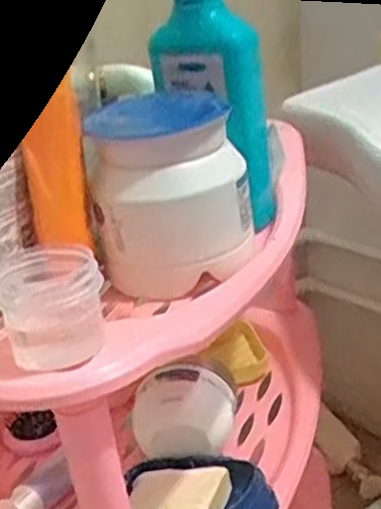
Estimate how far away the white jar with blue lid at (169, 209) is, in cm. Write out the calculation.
Edge pixels: (169, 93), (169, 300)
Physical size ≈ 14.5 cm
Size in pixels = 300 - 93 = 207 px
Focal length ≈ 740 px
Depth = focal length · physical size / size in pixels = 740 · 14.5 / 207 = 51.8 cm
